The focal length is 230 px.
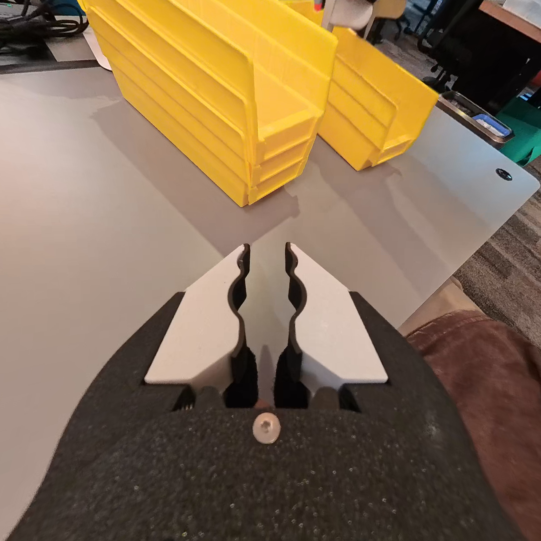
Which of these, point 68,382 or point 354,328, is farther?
point 68,382

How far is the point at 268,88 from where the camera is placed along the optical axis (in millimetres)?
257

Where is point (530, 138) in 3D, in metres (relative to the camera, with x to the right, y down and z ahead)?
(1.827, -0.928, 1.592)

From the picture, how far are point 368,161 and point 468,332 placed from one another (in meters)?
0.271

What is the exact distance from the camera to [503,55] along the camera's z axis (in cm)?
125.8

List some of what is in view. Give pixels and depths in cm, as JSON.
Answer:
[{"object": "dark tray", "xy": [480, 120], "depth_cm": 117.8}, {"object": "grey table", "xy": [88, 204], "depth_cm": 24.7}]

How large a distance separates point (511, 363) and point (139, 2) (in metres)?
0.531

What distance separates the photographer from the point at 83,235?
23.1 cm

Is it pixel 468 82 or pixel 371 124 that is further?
pixel 468 82

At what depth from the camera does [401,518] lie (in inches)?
1.52

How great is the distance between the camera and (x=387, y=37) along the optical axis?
2707mm

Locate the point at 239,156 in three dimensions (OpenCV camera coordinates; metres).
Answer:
(-0.029, -0.109, 0.218)

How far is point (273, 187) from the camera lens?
0.913 feet

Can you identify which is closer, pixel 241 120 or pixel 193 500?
pixel 193 500

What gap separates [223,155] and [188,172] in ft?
0.275

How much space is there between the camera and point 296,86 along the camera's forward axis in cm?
23.5

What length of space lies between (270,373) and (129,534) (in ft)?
0.577

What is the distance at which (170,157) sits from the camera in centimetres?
30.3
